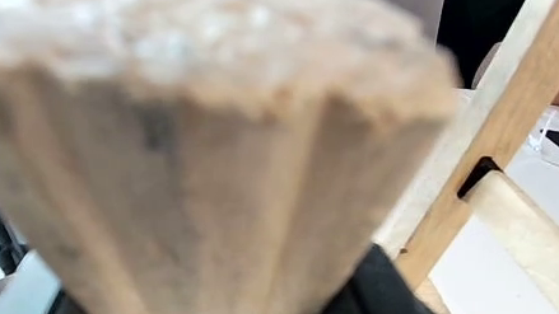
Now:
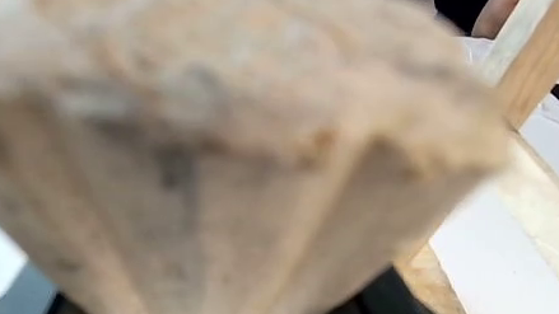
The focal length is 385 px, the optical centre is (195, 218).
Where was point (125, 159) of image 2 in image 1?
moved
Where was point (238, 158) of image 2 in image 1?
moved
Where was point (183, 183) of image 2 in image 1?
moved
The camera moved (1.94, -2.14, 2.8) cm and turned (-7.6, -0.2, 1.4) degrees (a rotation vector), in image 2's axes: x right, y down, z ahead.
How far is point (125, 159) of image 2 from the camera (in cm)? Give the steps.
In image 1: it moved, so can't triangulate
Depth by eye ≈ 4.4 cm
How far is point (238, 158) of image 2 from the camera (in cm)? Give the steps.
In image 1: it moved, so can't triangulate
Depth by eye ≈ 4.4 cm
